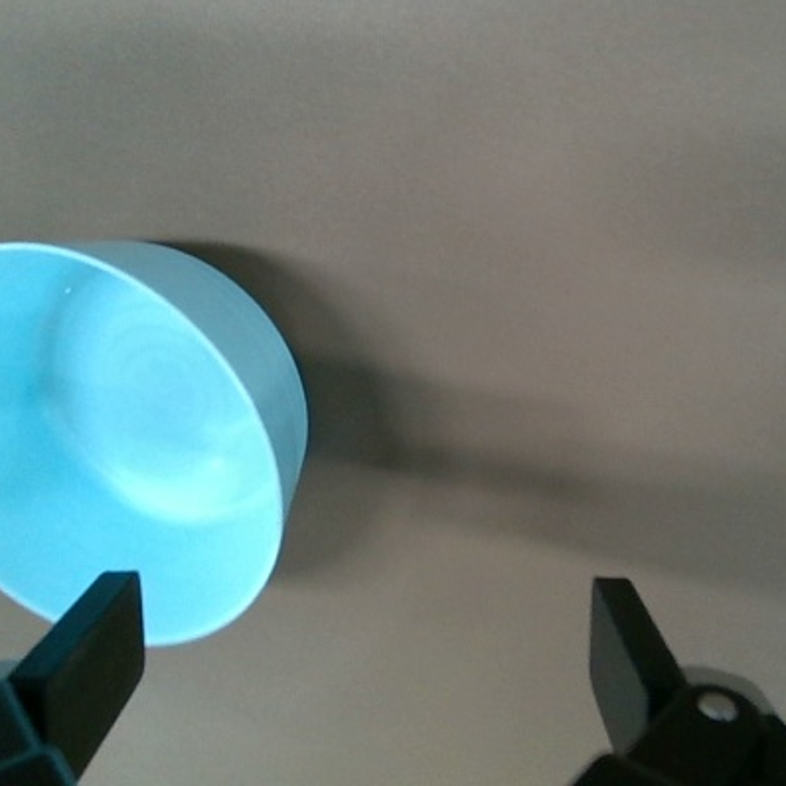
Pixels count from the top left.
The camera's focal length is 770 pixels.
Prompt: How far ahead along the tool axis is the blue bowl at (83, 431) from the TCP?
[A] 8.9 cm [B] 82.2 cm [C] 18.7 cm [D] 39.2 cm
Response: A

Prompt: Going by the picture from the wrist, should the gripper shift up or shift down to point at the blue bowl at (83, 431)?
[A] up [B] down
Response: A

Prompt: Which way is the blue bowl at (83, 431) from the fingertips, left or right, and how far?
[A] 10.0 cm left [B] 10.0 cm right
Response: A

